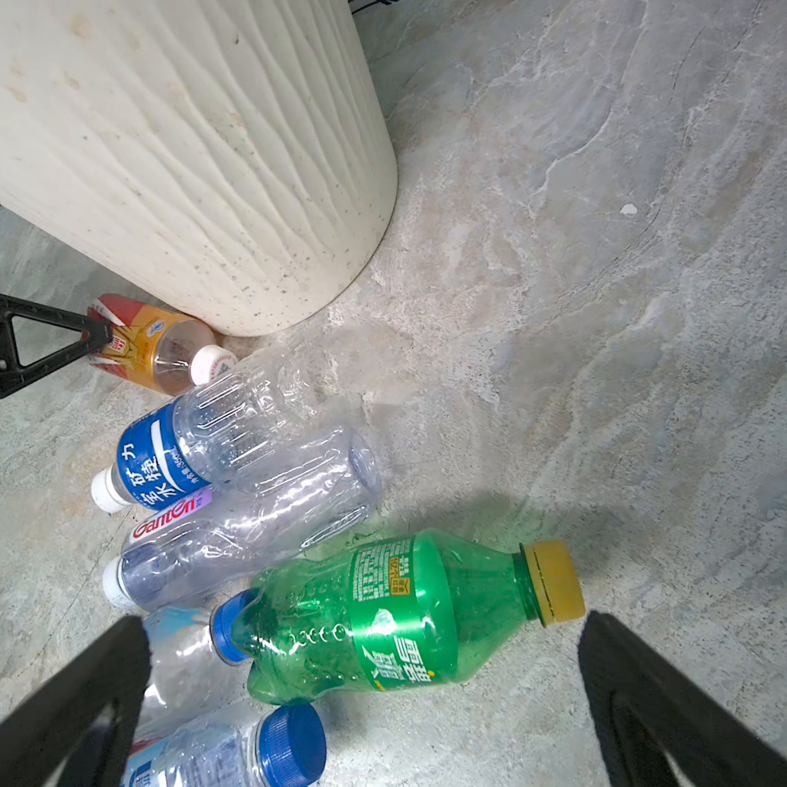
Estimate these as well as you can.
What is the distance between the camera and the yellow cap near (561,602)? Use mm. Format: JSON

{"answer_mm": 179}

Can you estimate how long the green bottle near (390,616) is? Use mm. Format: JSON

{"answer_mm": 176}

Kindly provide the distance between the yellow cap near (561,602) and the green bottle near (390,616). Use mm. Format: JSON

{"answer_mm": 69}

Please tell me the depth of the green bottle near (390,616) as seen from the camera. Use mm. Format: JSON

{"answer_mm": 185}

